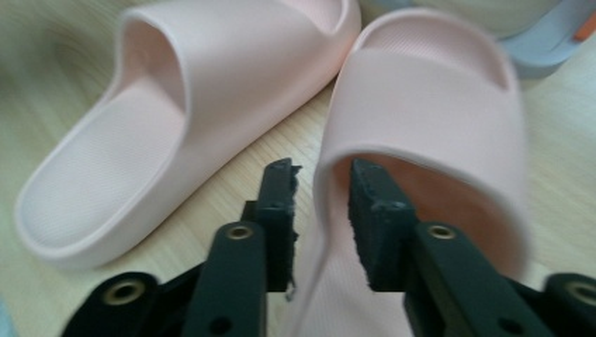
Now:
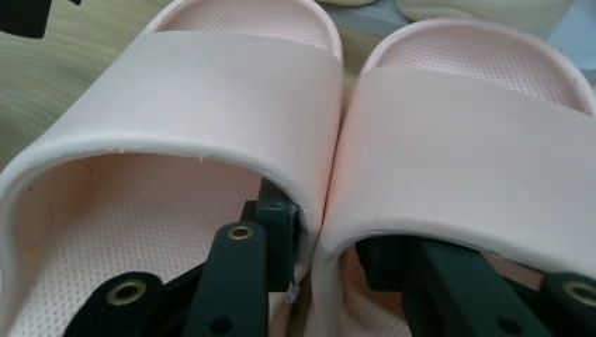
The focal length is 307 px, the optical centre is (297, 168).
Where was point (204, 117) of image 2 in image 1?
[227, 38]
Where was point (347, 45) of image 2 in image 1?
[360, 12]
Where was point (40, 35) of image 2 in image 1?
moved
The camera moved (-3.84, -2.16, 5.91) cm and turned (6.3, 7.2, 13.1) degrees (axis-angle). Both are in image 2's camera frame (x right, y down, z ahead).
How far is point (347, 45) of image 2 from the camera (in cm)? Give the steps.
In image 1: (360, 12)
Lens distortion: small
With the camera's turn undone = (360, 12) rotated by (-6.3, -7.2, -13.1) degrees = (288, 48)
Parallax in x = 288 - 347 = -59 px
Pixels from centre = 288 - 297 = -9 px
Depth = (focal length · move right - pixels from centre · move ahead) / parallax = (307 · (-3.84) - (-9) · 5.91) / (-59) = (-1178.88 - (-53.19)) / (-59) = -1125.69 / (-59) = 19.1 cm
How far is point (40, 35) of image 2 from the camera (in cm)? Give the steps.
In image 1: it moved, so can't triangulate
Depth ≈ 12.3 cm
